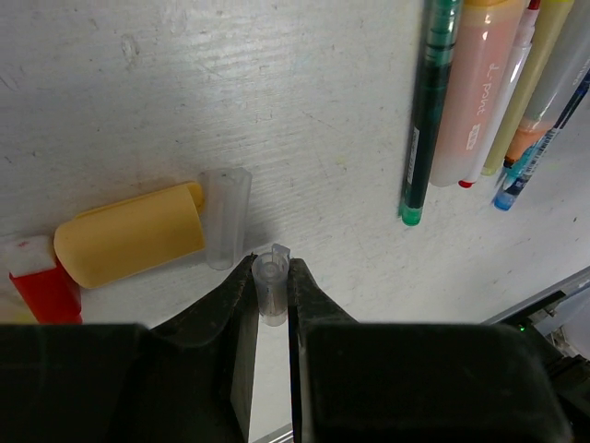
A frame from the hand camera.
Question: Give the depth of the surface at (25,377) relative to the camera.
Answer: 3.2 centimeters.

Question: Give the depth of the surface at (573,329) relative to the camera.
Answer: 72.5 centimeters.

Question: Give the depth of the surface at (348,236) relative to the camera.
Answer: 18.4 centimeters.

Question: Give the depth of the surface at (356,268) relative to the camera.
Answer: 20.9 centimeters.

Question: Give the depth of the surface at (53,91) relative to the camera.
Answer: 8.6 centimeters.

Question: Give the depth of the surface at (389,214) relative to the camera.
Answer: 18.7 centimeters.

